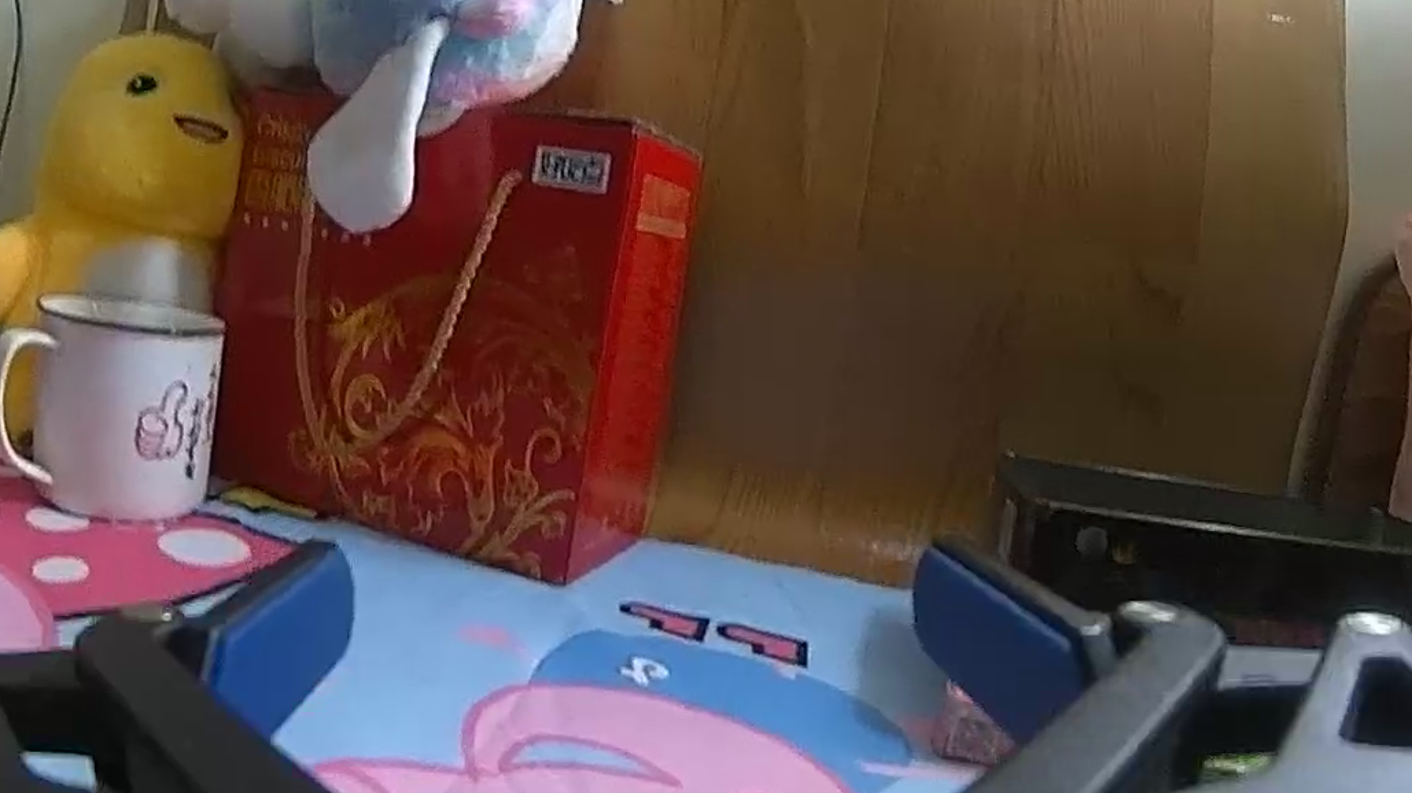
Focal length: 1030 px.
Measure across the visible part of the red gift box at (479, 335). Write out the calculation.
Real size ~ 23.1 cm
Edge pixels: (218, 299), (673, 362)
Size in pixels = sqrt((673 - 218)**2 + (362 - 299)**2) = 459 px
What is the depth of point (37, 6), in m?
0.63
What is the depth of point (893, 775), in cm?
28.8
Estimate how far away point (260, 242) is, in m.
0.48
